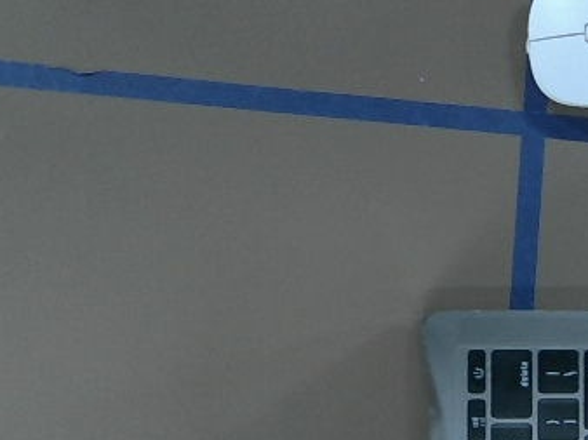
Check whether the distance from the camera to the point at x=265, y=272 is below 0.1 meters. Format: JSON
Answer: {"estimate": false}
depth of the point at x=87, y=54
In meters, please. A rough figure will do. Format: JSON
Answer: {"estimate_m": 0.32}
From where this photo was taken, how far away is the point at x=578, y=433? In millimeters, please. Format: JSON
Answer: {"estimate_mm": 296}
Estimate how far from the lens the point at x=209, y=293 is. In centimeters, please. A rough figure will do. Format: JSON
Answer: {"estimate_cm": 32}
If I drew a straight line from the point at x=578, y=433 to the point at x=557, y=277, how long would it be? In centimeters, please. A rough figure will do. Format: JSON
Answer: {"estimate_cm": 6}
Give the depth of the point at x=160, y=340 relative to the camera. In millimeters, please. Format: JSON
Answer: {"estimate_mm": 318}
